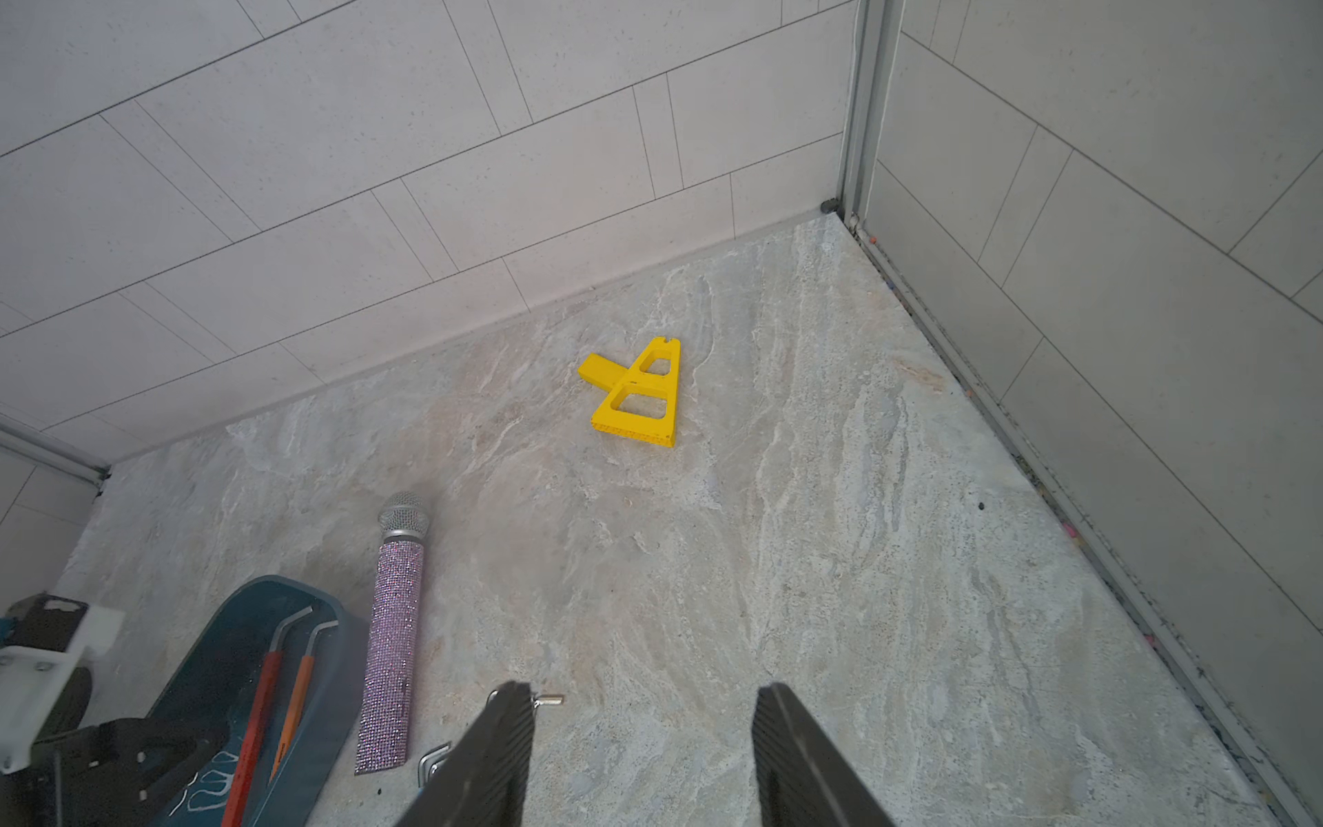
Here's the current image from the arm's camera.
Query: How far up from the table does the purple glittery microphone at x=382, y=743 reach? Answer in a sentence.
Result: It stands 3.5 centimeters high.
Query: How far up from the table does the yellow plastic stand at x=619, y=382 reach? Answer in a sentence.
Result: Its top is 1.8 centimeters up.
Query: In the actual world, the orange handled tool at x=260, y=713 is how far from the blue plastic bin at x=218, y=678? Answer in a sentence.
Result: They're about 5.7 centimeters apart.
